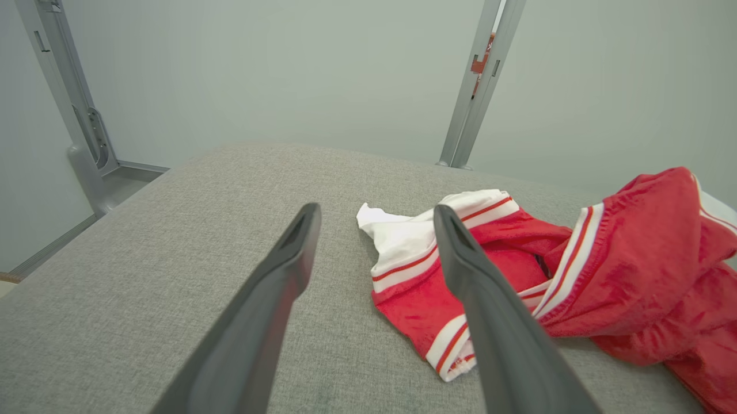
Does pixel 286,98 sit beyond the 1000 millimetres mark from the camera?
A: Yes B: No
B
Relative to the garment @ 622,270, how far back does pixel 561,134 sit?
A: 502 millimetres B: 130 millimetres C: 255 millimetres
A
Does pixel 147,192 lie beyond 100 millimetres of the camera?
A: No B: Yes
B
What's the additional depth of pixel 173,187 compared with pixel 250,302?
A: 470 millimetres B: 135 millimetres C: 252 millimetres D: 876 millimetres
C
